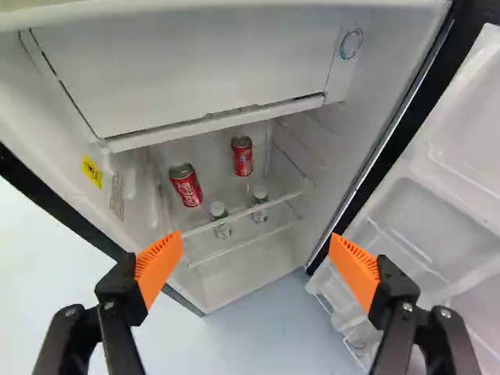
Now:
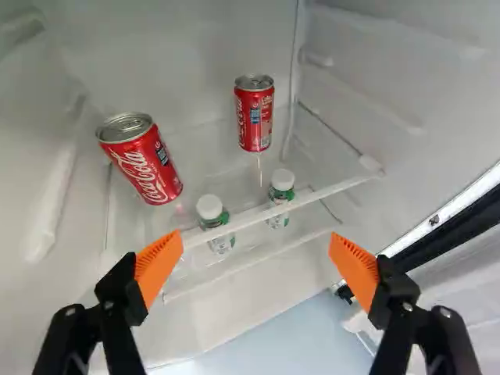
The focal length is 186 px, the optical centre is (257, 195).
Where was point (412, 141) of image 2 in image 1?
[323, 172]
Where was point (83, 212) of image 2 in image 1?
[159, 210]
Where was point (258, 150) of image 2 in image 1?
[245, 175]
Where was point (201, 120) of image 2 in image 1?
[210, 155]
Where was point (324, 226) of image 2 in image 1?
[291, 222]
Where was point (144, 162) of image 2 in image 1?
[189, 186]
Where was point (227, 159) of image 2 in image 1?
[226, 178]
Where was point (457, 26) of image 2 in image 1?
[329, 124]
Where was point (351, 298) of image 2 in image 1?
[314, 273]
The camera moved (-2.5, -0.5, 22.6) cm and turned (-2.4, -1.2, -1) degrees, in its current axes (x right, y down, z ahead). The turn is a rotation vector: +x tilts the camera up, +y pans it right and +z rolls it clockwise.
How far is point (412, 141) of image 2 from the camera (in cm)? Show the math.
Match in image 1: (323, 172)
Lens distortion: small
Without the rotation = (323, 172) rotated by (2.4, 1.2, 1) degrees = (328, 165)
Shift in x = 328 - 412 = -84 px
Pixels from centre = 328 - 257 = 71 px
Depth = (focal length * move right - pixels from centre * move ahead) / shift = (186 * (-2.5) - 71 * 22.6) / (-84) = (-465 - 1604.6) / (-84) = -2069.6 / (-84) = 24.6 cm
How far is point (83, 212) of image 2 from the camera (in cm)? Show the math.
Match in image 1: (159, 210)
Lens distortion: small
Without the rotation = (159, 210) rotated by (2.4, 1.2, 1) degrees = (164, 200)
Shift in x = 164 - 83 = 81 px
Pixels from centre = 164 - 257 = -93 px
Depth = (focal length * move right - pixels from centre * move ahead) / shift = (186 * (-2.5) - (-93) * 22.6) / 81 = (-465 - (-2101.8)) / 81 = 1636.8 / 81 = 20.2 cm
